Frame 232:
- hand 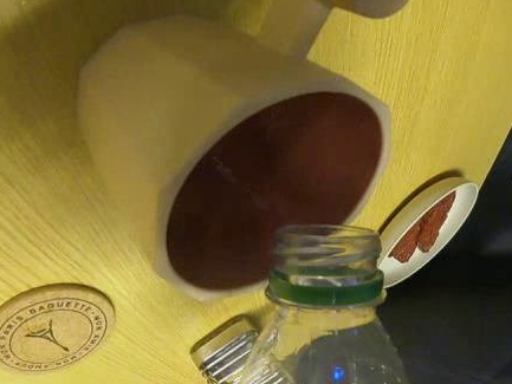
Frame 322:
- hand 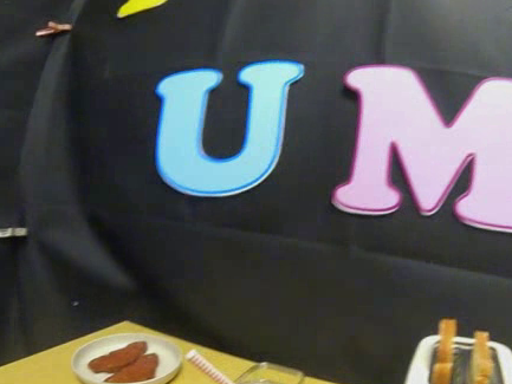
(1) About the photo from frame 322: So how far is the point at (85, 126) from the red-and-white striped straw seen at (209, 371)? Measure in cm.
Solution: About 86.7 cm
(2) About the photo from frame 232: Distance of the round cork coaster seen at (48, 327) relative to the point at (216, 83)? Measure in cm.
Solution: About 21.7 cm
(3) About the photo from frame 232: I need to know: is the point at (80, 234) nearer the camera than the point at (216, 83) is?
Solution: Nope
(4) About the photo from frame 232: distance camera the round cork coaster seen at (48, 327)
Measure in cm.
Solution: About 21.8 cm
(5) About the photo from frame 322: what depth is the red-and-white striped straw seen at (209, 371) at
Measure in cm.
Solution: About 38.7 cm
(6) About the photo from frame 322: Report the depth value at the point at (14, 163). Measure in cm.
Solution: About 103.0 cm
